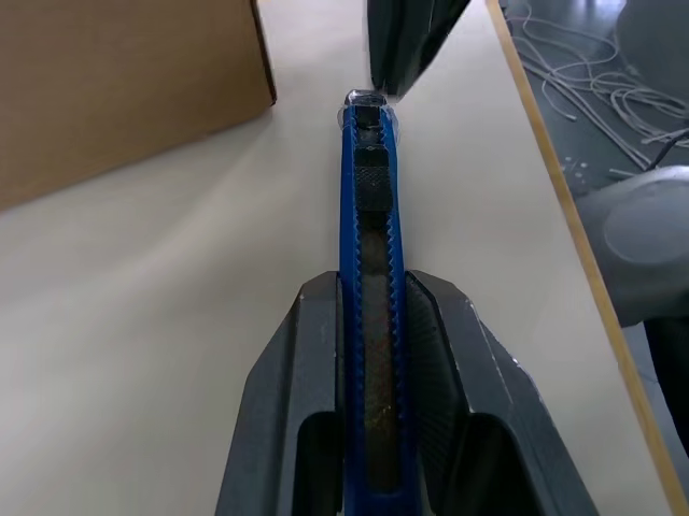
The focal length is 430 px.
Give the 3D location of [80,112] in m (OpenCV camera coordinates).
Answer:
(-0.071, -0.040, 0.114)

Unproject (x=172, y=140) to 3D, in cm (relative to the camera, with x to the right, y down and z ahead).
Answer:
(-5.2, -3.6, 12.9)

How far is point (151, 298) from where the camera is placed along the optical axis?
0.385ft

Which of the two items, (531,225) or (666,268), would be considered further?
(666,268)

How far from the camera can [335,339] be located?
0.067 meters

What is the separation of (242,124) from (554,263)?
4.35 inches

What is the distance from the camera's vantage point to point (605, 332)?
103 millimetres

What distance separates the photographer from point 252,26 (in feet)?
0.366

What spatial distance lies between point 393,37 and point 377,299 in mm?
61

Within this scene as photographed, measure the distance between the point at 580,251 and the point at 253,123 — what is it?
0.112 meters

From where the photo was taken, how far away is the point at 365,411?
8.0 centimetres

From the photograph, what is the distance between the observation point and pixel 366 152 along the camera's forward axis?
11.3 centimetres

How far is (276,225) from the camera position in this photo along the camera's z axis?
125mm

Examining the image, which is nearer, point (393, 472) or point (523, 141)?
point (393, 472)

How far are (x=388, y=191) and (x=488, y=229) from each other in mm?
35

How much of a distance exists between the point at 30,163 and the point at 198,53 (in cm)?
5.9

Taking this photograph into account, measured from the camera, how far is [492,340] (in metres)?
0.068

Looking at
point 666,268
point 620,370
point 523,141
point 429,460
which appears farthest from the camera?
point 666,268

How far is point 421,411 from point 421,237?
56 mm

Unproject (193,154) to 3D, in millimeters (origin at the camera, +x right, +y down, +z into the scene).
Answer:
(-51, -36, 145)

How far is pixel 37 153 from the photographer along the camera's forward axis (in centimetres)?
11.9

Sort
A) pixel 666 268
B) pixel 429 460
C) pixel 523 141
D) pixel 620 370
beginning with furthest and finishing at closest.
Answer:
pixel 666 268
pixel 523 141
pixel 620 370
pixel 429 460

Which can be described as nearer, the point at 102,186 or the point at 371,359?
the point at 371,359
